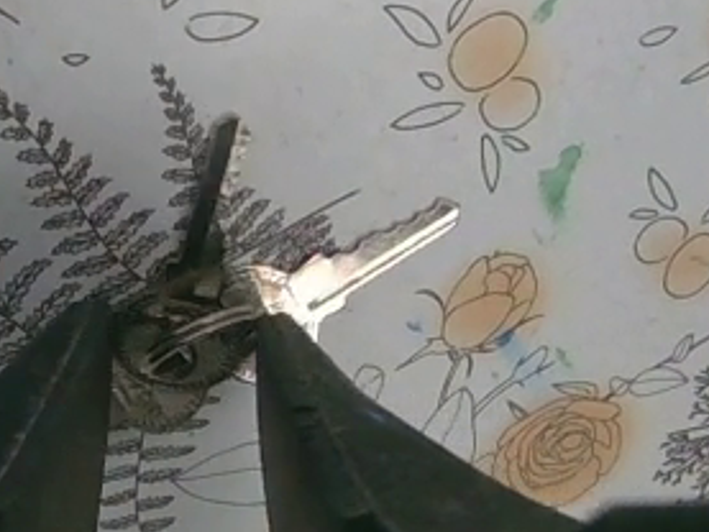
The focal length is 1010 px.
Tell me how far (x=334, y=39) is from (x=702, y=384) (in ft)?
0.343

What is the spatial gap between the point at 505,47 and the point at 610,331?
6.0cm

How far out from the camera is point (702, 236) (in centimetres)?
18.4

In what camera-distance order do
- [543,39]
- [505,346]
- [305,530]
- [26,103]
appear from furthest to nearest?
[505,346] > [543,39] > [26,103] > [305,530]

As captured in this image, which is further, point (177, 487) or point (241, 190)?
point (177, 487)

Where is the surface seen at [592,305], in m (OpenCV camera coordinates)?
(0.040, 0.007, 0.182)

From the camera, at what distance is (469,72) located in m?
0.152

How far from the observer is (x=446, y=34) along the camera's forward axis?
0.148m

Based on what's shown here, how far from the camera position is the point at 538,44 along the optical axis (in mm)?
154

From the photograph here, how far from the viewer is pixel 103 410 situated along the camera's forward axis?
0.133m

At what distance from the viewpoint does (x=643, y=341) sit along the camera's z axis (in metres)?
0.190

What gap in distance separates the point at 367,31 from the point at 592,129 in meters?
0.043

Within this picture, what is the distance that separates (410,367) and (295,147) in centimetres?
4.7

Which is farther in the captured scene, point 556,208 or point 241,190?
point 556,208

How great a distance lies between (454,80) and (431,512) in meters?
0.087

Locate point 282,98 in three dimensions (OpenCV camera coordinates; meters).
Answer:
(-0.010, -0.024, 0.143)

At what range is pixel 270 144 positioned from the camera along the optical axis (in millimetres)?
146

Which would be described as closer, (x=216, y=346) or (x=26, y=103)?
(x=26, y=103)

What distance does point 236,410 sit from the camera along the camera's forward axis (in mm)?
166

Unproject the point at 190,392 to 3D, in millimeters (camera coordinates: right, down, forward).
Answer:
(-26, 20, 159)

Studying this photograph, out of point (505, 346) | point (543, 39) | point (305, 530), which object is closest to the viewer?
point (305, 530)

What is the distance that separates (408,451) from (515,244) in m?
0.081

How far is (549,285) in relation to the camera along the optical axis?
0.177 m
